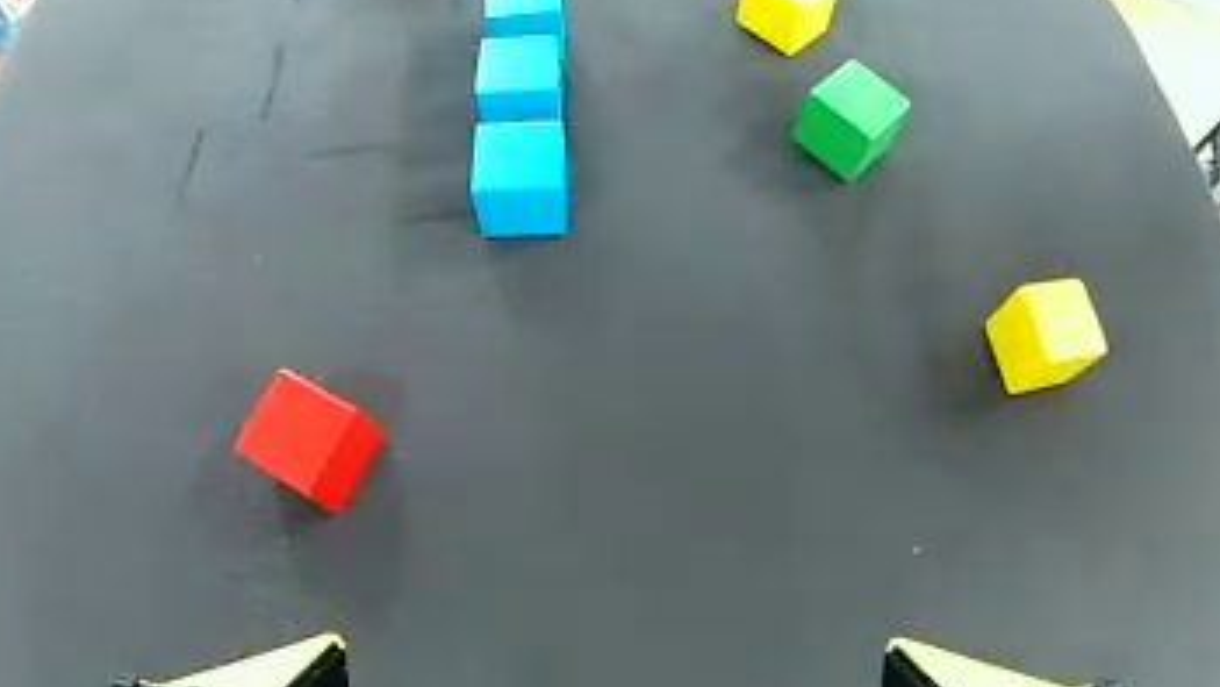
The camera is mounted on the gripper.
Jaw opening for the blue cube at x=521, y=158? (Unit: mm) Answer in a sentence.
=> The width across the blue cube at x=521, y=158 works out to 31mm.
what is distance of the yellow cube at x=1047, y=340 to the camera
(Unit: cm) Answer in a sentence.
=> From where the picture was taken, the yellow cube at x=1047, y=340 is about 21.5cm away.
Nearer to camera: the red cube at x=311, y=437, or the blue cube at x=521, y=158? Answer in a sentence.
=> Checking the red cube at x=311, y=437 against the blue cube at x=521, y=158, the one with less depth is the red cube.
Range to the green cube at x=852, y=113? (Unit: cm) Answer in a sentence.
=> The camera is separated from the green cube at x=852, y=113 by 24.6cm.
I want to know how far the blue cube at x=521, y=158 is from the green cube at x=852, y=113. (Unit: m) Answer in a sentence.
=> The distance from the blue cube at x=521, y=158 to the green cube at x=852, y=113 is 0.121m.
